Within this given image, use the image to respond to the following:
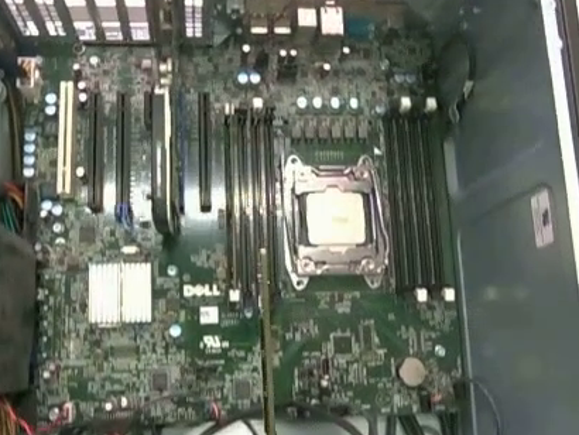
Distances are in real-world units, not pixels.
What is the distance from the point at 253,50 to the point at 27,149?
0.189m

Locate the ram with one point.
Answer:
(270, 362)

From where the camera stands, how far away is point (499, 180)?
1.254 ft

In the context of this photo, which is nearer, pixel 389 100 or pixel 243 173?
pixel 243 173

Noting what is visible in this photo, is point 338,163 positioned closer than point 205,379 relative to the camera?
No

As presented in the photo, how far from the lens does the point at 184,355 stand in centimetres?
38.7

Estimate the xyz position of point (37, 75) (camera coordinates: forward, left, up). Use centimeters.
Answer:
(40.3, 18.4, 10.4)

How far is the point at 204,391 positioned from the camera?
1.256 feet

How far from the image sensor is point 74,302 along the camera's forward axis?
38.4 cm

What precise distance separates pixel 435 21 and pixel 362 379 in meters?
0.266

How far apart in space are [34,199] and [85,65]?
0.377ft

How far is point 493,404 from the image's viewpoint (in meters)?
0.377

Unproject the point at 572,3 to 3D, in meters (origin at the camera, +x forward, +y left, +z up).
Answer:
(0.320, -0.150, 0.113)

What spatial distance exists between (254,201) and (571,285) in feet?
0.711

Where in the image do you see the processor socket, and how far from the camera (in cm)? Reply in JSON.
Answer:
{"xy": [333, 218], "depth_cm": 42.2}

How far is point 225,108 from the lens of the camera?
439mm

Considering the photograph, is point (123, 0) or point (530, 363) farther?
point (123, 0)

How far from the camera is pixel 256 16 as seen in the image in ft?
1.464

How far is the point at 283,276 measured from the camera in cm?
41.2
